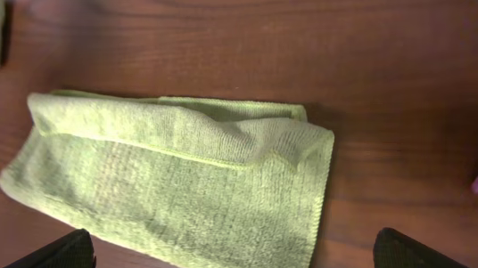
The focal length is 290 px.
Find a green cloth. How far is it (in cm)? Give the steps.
Pixel: (187, 175)
Endpoints: (145, 253), (195, 99)
Apparent span = sqrt((195 - 145)**2 + (253 - 99)**2) = 162 px
Physical span ~ 13.3 cm
Distance from the camera = focal length * physical span / apparent span = 290 * 13.3 / 162 = 23.8 cm
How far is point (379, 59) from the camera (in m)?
0.207
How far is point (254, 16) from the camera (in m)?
0.253
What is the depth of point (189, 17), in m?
0.278
